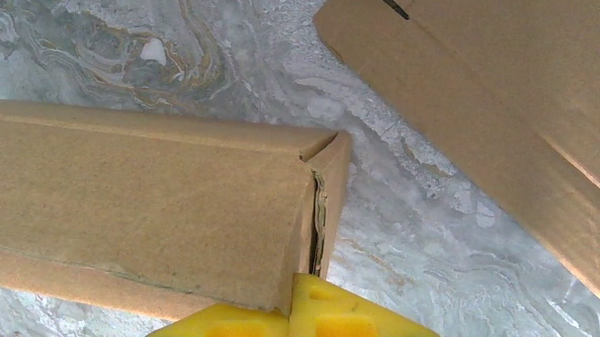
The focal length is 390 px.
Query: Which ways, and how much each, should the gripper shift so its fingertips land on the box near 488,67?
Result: right: 122 millimetres / up: 19 millimetres / forward: 161 millimetres
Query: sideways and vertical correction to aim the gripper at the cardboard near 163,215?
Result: left: 31 millimetres / up: 17 millimetres
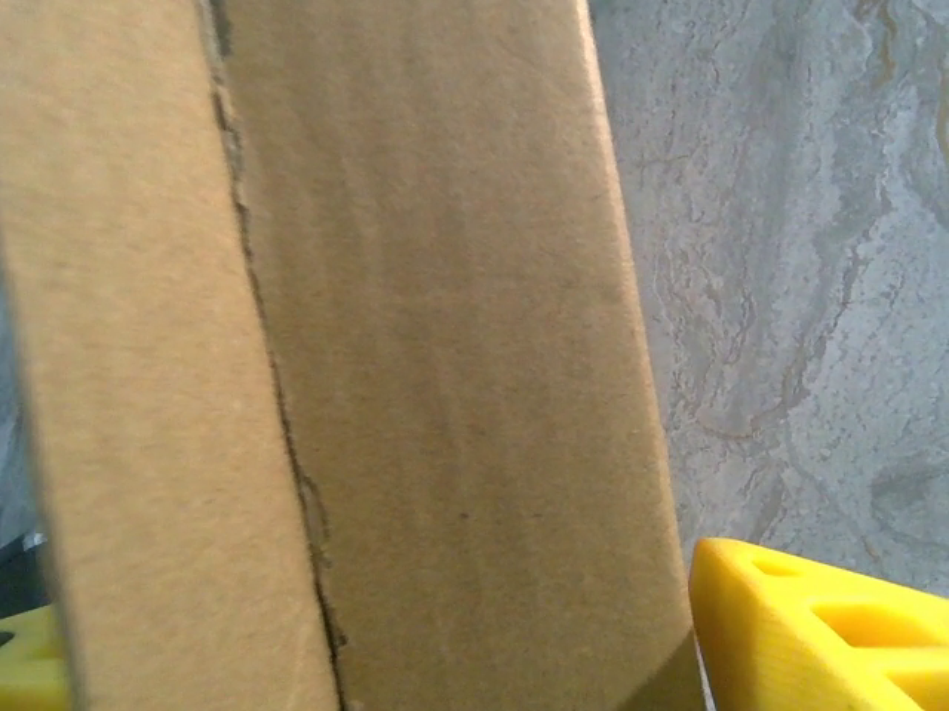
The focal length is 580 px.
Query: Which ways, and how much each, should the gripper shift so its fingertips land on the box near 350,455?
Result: left: 15 millimetres / up: 35 millimetres / back: 17 millimetres
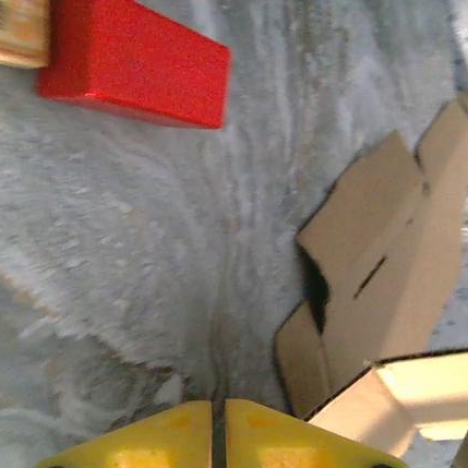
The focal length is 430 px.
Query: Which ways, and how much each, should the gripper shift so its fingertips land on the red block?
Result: left: 27 millimetres / up: 71 millimetres / forward: 67 millimetres
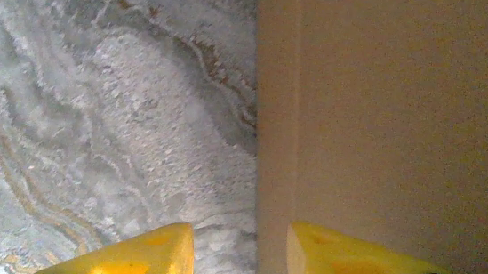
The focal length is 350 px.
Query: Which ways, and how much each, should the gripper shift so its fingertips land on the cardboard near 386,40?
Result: right: 47 millimetres / up: 44 millimetres / forward: 41 millimetres
